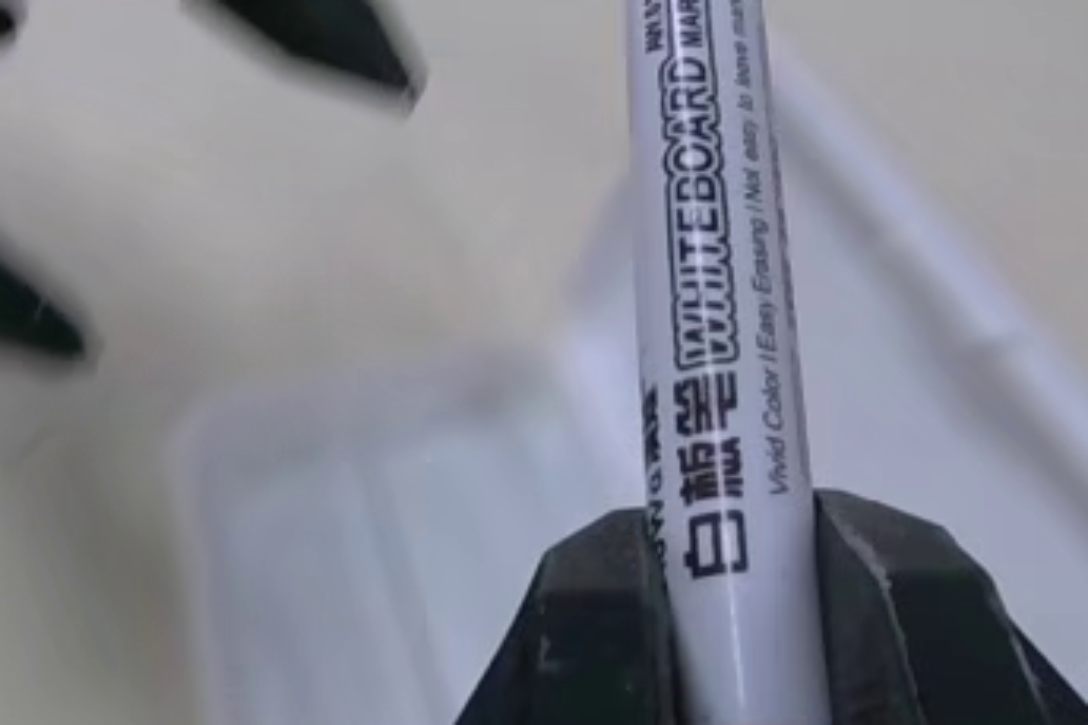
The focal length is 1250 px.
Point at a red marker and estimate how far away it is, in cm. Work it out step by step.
Position in the image: (716, 330)
Endpoints: (650, 501), (811, 489)
Span in pixels = √((811 − 650)² + (501 − 489)²) = 161 px
Real span ≈ 1.2 cm
Distance = focal length × real span / span in pixels = 1250 × 1.2 / 161 = 9.3 cm
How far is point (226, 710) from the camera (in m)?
0.236
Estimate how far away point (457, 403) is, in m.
0.296
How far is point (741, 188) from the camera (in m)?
0.105
